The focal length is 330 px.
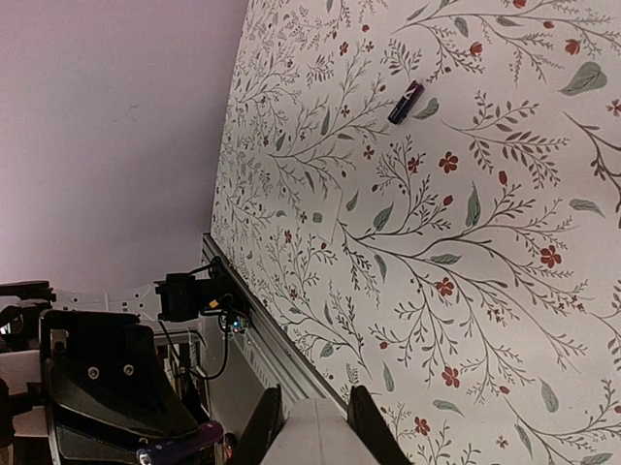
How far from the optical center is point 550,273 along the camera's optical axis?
17.0 cm

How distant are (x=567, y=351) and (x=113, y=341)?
0.902 feet

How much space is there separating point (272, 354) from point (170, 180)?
0.452 meters

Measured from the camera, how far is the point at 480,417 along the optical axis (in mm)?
203

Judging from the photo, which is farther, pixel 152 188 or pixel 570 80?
pixel 152 188

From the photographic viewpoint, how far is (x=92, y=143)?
578mm

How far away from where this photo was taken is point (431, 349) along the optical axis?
249mm

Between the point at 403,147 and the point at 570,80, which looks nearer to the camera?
the point at 570,80

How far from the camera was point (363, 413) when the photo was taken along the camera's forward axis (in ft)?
0.244

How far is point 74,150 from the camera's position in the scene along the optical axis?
1.838 ft

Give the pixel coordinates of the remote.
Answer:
(311, 441)

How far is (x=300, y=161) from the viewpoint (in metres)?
0.417

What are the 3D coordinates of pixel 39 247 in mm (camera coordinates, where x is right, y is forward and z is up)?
(-614, 571, -37)

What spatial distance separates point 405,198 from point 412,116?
7.1 centimetres

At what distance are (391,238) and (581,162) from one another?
0.173m

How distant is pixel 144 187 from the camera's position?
67.1cm

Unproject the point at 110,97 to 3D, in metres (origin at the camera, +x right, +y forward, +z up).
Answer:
(-0.421, 0.565, 0.280)

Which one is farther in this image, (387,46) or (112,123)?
(112,123)
